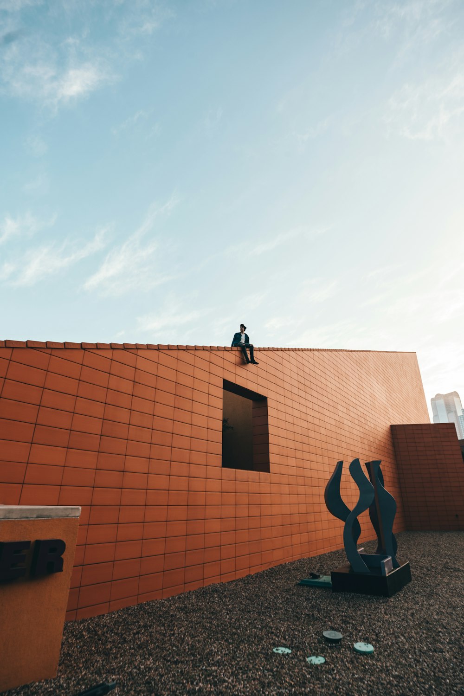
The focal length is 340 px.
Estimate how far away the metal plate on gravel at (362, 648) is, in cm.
353.6
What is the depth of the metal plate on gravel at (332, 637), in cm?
379.1
